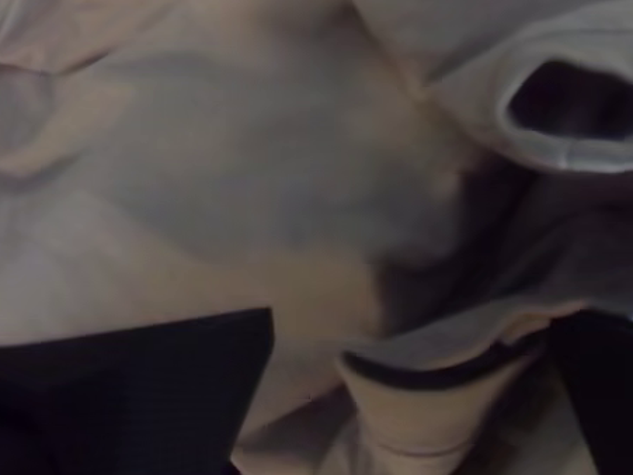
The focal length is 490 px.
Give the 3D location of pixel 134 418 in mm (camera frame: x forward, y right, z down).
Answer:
(66, -29, 27)

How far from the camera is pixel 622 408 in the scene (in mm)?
73

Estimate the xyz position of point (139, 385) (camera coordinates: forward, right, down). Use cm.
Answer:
(6.8, -2.7, 2.2)

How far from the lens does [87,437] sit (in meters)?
0.055

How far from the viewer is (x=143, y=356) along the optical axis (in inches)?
2.71

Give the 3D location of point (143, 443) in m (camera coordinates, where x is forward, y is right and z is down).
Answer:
(0.068, -0.028, 0.032)

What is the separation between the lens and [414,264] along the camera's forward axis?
0.392ft

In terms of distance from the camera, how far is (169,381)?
0.253 feet

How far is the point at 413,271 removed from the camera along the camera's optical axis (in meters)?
0.120

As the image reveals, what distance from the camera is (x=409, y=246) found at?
0.119 metres

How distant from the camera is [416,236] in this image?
0.390ft

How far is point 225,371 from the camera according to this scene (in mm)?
98
